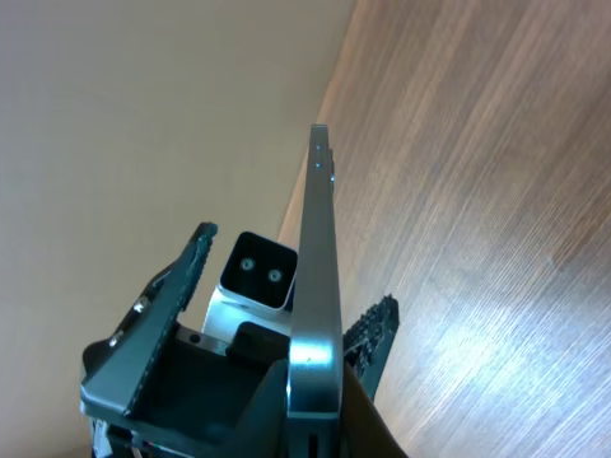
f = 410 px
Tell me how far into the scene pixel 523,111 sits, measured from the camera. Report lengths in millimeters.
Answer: 377
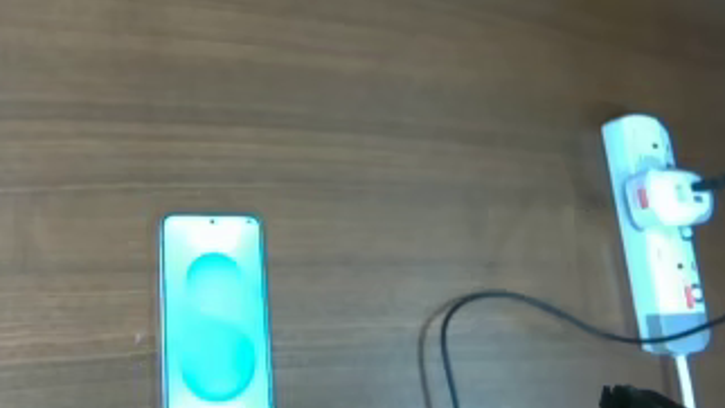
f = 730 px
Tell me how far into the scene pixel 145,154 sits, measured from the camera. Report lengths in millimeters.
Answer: 480
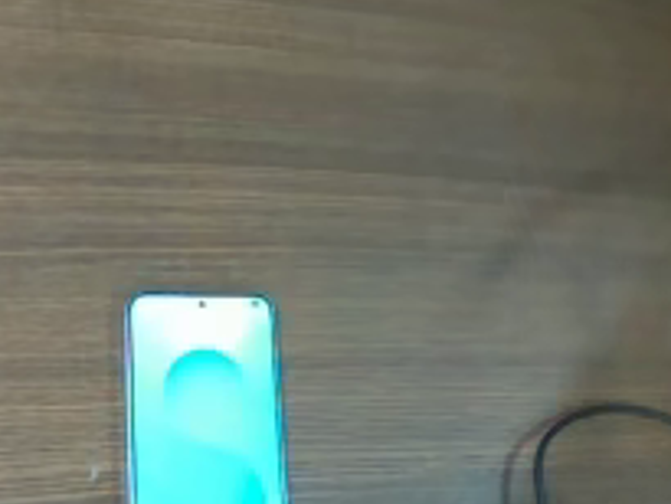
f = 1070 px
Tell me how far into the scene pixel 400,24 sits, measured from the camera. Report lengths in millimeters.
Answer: 588
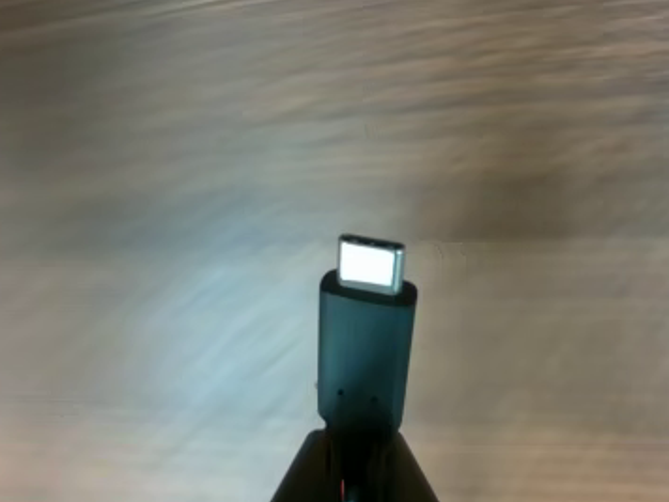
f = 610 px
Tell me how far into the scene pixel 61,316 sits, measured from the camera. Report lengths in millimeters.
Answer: 147
